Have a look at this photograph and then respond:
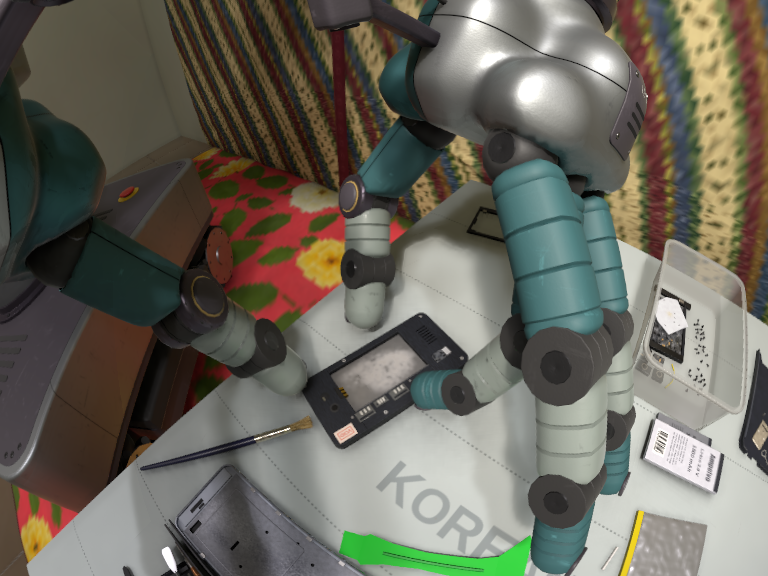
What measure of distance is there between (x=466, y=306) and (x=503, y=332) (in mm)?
136

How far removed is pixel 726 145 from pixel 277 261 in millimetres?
850

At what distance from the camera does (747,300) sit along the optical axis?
1.061ft

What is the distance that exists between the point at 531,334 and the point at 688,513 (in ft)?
0.731

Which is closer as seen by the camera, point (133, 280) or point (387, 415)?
point (133, 280)

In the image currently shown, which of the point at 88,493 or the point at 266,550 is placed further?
the point at 88,493

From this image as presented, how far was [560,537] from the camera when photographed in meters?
0.098

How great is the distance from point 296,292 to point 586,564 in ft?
2.113

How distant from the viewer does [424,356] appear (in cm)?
25.5

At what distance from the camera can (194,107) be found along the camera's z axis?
1.302 meters

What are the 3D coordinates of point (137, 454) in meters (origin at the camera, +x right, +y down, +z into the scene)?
(-0.330, 0.223, 0.342)

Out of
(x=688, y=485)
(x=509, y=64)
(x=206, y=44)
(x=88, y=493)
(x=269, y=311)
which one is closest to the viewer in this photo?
(x=509, y=64)

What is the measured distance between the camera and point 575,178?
0.435 ft

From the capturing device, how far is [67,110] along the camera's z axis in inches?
43.12

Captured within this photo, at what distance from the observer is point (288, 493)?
19.7cm

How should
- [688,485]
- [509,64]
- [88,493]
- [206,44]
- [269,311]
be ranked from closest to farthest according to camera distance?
[509,64] < [688,485] < [88,493] < [269,311] < [206,44]

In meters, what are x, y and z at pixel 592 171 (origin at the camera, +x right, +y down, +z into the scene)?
(0.091, -0.051, 0.126)

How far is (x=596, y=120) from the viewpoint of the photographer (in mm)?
101

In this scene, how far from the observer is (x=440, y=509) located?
7.23 inches

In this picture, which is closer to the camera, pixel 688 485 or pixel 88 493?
pixel 688 485

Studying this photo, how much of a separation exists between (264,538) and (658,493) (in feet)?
0.890

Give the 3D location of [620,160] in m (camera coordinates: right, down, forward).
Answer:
(0.110, -0.059, 0.127)

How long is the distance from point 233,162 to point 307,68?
66.8 centimetres
